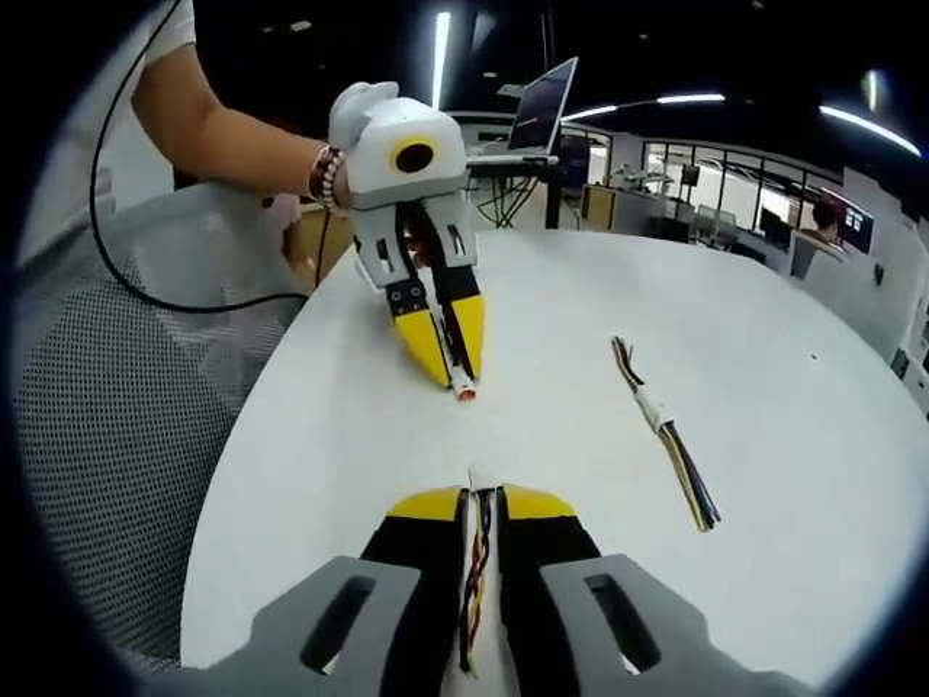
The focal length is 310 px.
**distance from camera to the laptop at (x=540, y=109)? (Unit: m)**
0.527 meters from the camera.

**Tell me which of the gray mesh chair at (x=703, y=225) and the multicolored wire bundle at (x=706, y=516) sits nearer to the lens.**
The multicolored wire bundle is in front.

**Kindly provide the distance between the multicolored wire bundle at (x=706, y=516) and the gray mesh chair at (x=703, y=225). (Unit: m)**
I get 5.997 meters.

